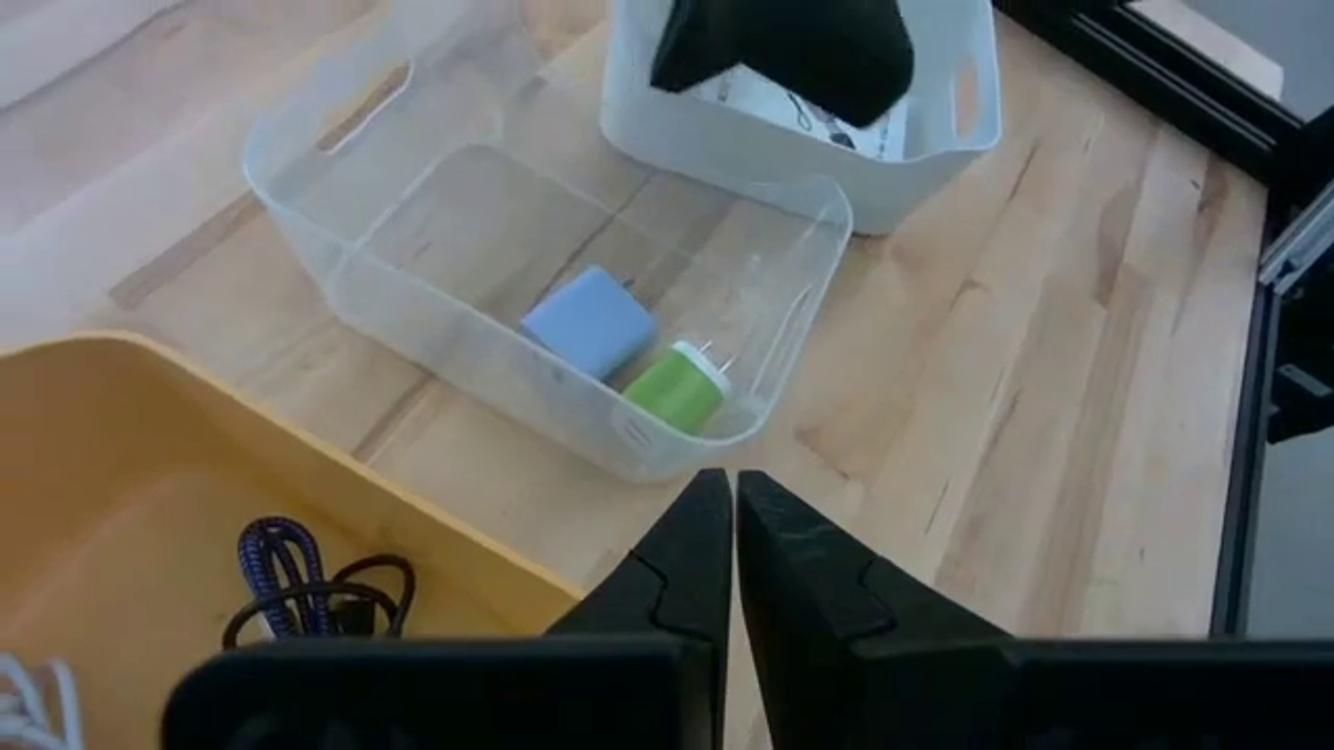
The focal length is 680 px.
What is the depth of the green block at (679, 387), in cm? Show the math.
Physical size ≈ 3.4 cm
Edges: (650, 366), (716, 414)
Size in pixels = √((716 − 650)² + (414 − 366)²) = 82 px
Depth = focal length × physical size / size in pixels = 680 × 3.4 / 82 = 28.2 cm
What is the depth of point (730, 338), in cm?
33.3
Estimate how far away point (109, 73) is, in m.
0.304
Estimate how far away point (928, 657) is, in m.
0.044
